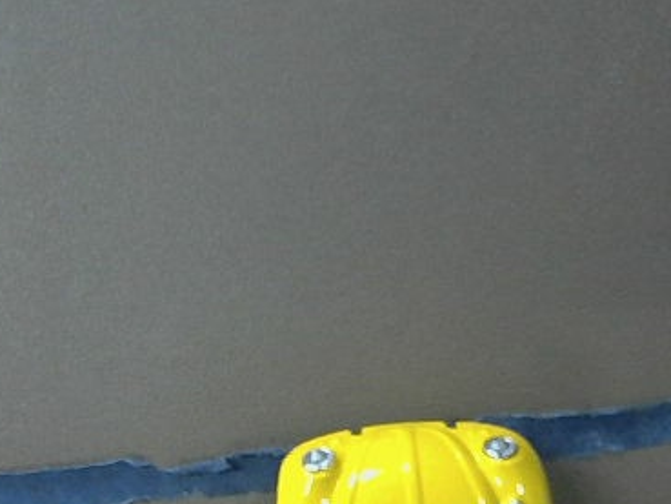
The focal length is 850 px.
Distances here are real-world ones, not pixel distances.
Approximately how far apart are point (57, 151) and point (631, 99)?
11.2 centimetres

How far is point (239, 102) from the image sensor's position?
6.64 inches

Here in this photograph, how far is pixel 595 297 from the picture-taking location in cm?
16.2

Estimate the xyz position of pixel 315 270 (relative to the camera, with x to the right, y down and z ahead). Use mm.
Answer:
(-4, 4, 164)

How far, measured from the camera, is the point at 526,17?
0.169m

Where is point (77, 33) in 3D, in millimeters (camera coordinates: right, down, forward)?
(-51, -43, 171)

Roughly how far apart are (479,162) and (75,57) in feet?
0.268

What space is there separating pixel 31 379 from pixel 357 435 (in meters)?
0.066

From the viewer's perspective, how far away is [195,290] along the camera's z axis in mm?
164

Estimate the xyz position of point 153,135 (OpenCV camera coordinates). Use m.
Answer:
(-0.035, -0.023, 0.168)

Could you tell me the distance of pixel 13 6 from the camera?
0.566ft

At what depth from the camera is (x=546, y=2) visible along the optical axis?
169 mm

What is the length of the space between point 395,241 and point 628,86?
0.179 feet

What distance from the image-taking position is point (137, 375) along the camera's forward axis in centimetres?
16.2

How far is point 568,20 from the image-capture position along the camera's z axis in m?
0.169

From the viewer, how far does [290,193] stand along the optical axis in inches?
6.54

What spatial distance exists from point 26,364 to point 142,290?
0.027 m

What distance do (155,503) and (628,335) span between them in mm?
96
